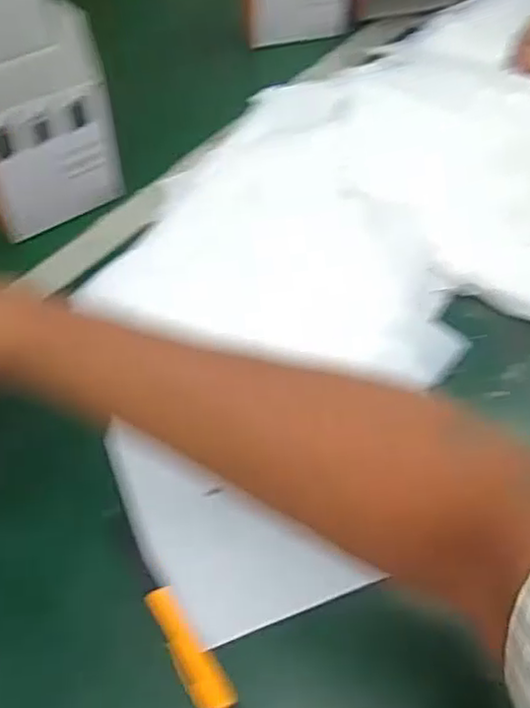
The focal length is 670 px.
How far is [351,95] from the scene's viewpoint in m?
0.575

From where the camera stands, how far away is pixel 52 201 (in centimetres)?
54.0

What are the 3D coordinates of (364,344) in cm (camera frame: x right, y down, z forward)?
(6.8, -0.6, 45.9)

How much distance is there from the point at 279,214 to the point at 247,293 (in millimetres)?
73

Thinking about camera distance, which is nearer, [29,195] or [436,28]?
[29,195]

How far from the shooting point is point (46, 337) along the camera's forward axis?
0.850 feet

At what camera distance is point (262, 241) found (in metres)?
0.511

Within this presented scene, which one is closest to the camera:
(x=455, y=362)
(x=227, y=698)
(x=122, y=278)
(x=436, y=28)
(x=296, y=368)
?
(x=296, y=368)

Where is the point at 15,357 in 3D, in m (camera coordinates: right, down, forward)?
(-0.099, 0.001, 0.260)

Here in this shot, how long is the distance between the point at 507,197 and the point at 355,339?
0.577 ft

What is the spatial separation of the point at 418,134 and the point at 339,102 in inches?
2.98

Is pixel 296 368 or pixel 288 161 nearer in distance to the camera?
pixel 296 368

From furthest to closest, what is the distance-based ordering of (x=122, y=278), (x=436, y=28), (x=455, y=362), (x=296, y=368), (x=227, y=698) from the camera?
(x=436, y=28) > (x=122, y=278) > (x=455, y=362) > (x=227, y=698) > (x=296, y=368)

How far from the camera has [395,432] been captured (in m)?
0.243

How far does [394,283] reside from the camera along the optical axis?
474 mm

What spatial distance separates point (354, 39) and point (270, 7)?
0.100 m

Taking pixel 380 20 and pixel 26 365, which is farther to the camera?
pixel 380 20

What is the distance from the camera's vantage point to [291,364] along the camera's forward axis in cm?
24.9

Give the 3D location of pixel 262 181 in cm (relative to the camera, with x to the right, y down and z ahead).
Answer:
(-0.2, -13.7, 53.5)

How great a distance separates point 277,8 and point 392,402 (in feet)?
1.965

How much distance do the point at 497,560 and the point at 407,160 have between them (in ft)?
1.242

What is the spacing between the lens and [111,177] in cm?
56.2

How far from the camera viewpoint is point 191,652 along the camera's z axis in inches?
13.03
